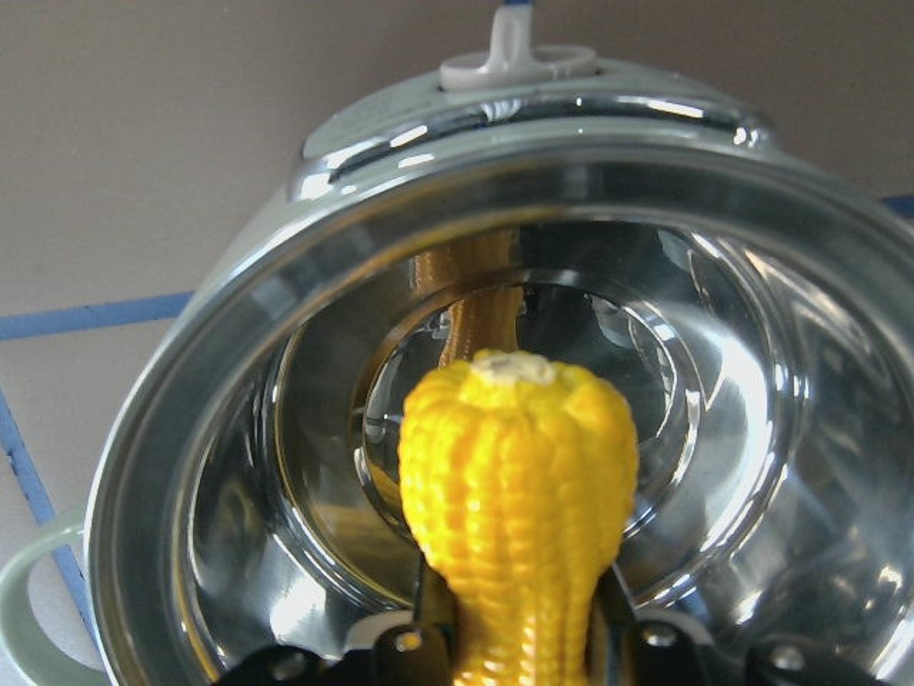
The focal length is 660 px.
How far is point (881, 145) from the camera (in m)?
0.258
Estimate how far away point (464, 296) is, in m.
0.236
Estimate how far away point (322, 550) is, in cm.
24.6
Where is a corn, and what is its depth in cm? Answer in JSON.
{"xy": [519, 446], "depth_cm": 12.5}
